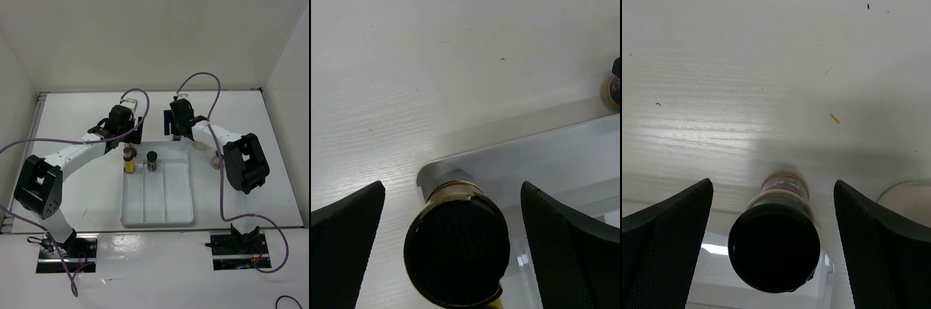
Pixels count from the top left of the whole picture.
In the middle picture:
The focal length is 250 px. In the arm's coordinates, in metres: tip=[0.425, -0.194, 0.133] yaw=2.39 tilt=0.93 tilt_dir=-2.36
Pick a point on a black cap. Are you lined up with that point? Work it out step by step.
Black cap: at (456, 248)
Spot straight below the gripper: (450, 185)
Gap right in the image ≈ 0.001 m
Gap up in the image ≈ -0.019 m
Image right, in the arm's axes = (cos(yaw), sin(yaw)) = (cos(2.39), sin(2.39)) = (-0.731, 0.683)
Image up, in the arm's axes = (-sin(yaw), cos(yaw)) = (-0.683, -0.731)
Move = gap right × image right + gap up × image up = 0.001 × (-0.731, 0.683) + (-0.019) × (-0.683, -0.731) = (0.012, 0.015) m
New position = tip + move = (0.425, -0.194) + (0.012, 0.015) = (0.437, -0.179) m
Length of the move = √(0.012² + 0.015²) = 0.019 m
Lined up (within 0.02 m)? 0.019 < 0.02, so yes
